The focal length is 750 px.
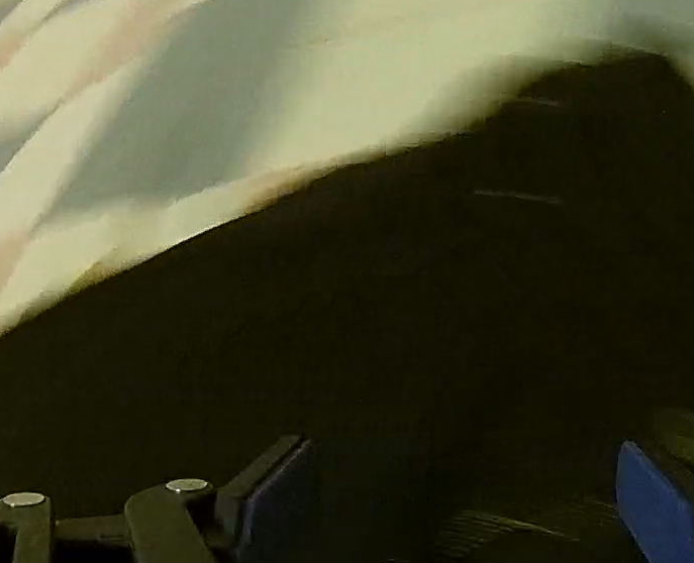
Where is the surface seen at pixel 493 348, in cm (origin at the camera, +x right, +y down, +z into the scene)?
(4.3, 2.0, 21.7)

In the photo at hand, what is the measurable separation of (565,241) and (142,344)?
0.172 metres

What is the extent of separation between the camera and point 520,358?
0.211m

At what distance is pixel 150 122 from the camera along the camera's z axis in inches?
15.28

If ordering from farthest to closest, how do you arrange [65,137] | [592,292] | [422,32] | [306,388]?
[65,137]
[422,32]
[306,388]
[592,292]

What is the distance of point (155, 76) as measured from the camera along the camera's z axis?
40.4cm

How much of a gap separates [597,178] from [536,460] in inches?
3.61

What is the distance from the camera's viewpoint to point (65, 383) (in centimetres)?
31.5

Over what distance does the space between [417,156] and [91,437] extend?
16.7 centimetres

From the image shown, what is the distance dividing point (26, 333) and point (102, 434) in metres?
0.101

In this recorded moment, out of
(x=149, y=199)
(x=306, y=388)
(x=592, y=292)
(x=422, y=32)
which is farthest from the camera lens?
(x=149, y=199)

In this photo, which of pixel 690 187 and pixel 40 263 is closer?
pixel 690 187

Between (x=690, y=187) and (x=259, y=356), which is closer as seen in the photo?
(x=690, y=187)

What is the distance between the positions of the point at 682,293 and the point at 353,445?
0.349ft

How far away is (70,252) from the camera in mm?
375

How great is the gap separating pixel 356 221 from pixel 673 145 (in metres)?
0.114

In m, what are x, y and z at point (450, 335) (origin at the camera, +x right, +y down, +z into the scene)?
(0.031, 0.016, 0.226)

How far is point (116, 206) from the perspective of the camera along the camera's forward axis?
0.373m

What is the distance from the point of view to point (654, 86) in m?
0.234

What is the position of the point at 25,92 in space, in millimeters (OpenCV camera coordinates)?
(-246, -140, 521)

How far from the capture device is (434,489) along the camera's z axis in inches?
7.78

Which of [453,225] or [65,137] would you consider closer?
[453,225]

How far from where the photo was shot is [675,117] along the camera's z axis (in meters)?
0.224
